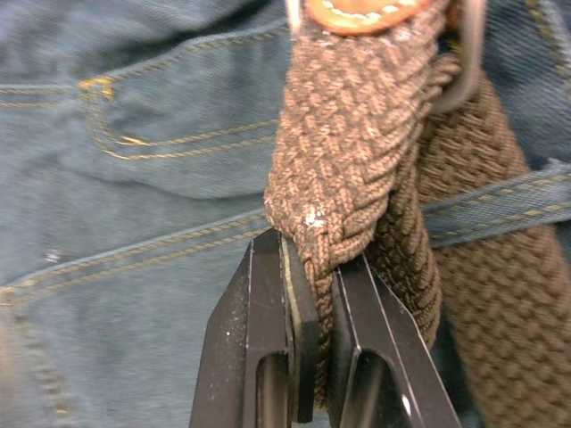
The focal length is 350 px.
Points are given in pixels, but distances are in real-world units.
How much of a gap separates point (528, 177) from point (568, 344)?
0.144 ft

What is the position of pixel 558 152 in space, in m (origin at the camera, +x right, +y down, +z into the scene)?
(0.080, -0.018, 0.100)

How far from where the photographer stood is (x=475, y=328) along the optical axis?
0.319 feet

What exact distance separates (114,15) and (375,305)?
0.162 metres

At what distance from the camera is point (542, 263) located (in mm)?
90

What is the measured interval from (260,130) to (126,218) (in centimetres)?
7.7

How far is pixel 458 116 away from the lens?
91 millimetres

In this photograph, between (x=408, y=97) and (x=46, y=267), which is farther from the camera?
(x=46, y=267)

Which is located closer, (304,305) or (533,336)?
(304,305)

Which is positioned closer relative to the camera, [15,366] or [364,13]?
[364,13]

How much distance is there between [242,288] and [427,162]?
6.2cm

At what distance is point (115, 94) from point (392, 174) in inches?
5.50

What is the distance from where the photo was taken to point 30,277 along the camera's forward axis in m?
0.187

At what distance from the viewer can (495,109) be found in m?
0.091

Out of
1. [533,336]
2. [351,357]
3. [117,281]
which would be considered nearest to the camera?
[351,357]

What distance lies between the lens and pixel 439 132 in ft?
0.302

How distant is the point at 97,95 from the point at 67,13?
41 millimetres

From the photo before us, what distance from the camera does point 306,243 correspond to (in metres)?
0.066

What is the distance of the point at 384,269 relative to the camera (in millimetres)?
81

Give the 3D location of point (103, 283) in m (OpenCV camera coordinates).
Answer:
(-0.088, 0.035, 0.170)

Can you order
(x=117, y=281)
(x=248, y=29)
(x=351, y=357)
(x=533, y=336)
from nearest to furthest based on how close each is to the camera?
1. (x=351, y=357)
2. (x=533, y=336)
3. (x=248, y=29)
4. (x=117, y=281)

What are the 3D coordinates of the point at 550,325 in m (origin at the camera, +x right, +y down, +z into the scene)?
(0.068, 0.029, 0.088)

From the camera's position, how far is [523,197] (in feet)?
0.293
